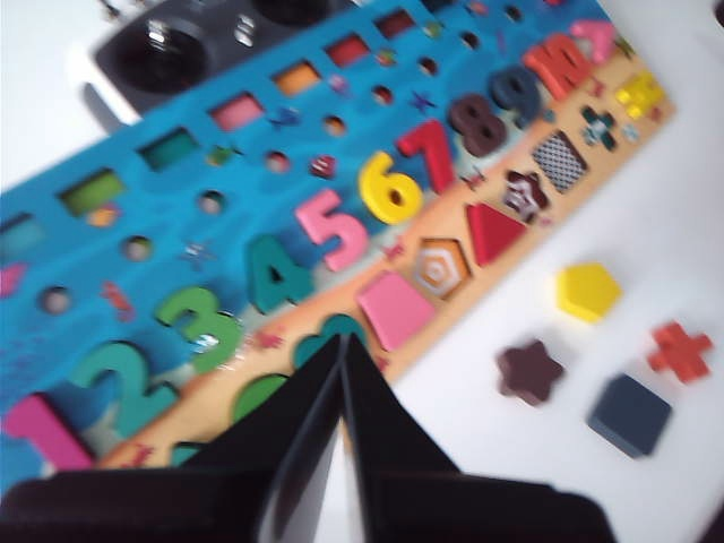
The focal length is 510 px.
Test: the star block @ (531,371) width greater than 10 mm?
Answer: yes
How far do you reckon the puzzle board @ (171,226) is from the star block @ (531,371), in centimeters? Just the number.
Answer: 18.9
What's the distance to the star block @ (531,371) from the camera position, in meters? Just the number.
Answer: 0.263
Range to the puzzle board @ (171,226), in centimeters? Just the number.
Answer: 23.4
